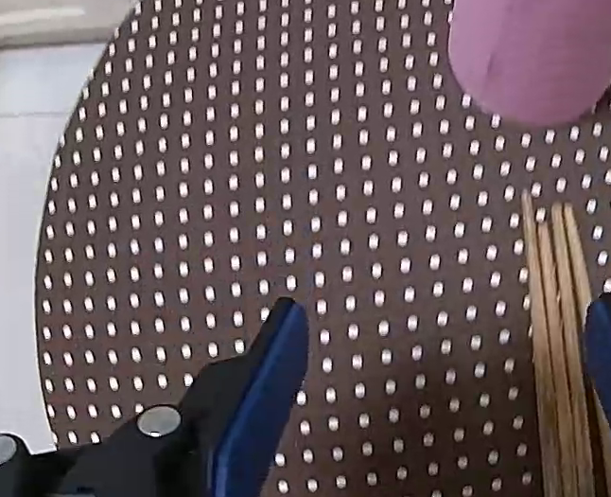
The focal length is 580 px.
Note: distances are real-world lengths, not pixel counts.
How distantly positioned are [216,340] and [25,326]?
0.924 m

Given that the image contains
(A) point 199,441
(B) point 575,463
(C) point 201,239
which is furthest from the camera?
(C) point 201,239

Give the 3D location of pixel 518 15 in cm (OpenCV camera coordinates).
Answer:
(7.0, -7.8, 17.4)

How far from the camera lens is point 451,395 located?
0.710 ft

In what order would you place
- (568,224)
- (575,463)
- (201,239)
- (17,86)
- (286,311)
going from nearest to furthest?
(286,311) → (575,463) → (568,224) → (201,239) → (17,86)

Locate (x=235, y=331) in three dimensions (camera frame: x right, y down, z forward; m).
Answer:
(-0.029, 0.034, 0.237)

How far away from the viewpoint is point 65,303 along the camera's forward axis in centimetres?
25.3

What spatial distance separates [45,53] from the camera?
114.8 centimetres

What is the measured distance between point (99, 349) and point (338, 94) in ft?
0.512

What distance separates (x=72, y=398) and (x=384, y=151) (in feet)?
0.581

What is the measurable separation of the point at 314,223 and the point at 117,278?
0.091m

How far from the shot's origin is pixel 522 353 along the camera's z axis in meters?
0.216

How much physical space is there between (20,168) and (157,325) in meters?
1.012

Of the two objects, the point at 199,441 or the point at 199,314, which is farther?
the point at 199,314

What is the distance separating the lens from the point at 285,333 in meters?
0.111

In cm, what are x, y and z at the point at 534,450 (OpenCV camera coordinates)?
(8.4, 8.1, 20.6)

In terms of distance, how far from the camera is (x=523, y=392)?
212 mm

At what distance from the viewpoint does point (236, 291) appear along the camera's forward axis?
0.243 meters

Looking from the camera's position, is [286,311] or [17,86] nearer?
[286,311]

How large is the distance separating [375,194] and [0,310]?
1014 millimetres

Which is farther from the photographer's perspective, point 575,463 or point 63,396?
point 63,396

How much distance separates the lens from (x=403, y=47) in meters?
0.258

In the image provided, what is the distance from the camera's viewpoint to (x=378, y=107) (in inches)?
9.92
